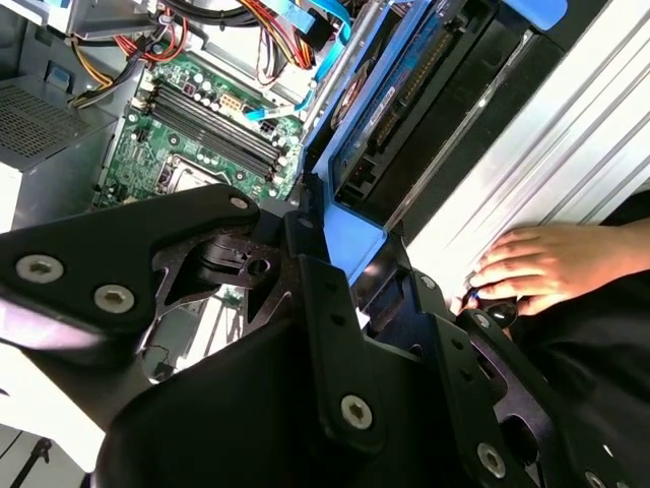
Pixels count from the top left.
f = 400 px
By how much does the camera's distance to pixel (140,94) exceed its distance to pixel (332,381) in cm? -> 30.8
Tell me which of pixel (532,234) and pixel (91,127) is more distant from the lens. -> pixel (532,234)
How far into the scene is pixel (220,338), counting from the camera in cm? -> 47.0
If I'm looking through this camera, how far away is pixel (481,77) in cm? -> 12.7
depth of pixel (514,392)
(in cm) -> 10.2
